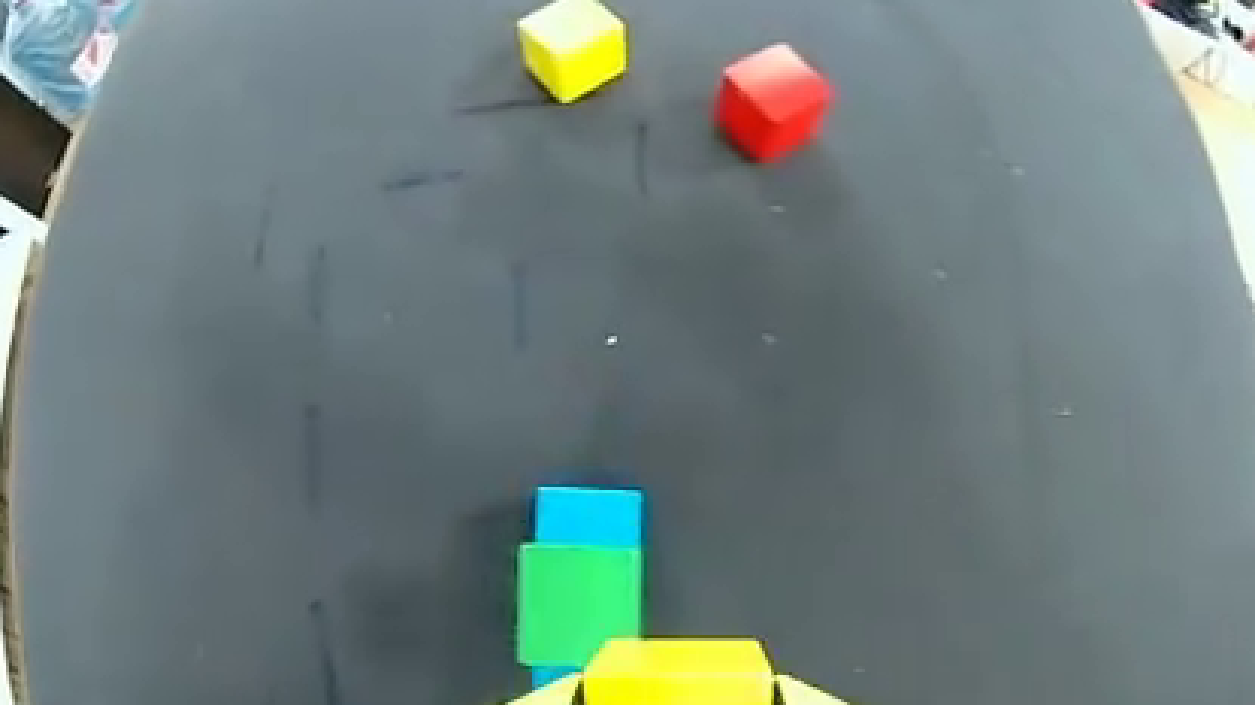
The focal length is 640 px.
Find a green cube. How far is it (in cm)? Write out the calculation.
Position in the image: (576, 588)
Endpoints: (518, 605), (639, 605)
Apparent size = 639 − 518 = 121 px
Real size ≈ 3.0 cm
Distance = focal length × real size / apparent size = 640 × 3.0 / 121 = 15.9 cm
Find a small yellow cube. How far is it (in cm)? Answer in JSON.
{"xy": [570, 37], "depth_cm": 20.4}
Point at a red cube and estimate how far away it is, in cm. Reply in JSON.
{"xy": [772, 104], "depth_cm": 20.3}
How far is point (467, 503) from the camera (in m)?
0.210
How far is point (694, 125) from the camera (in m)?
0.234
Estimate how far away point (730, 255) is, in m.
0.227
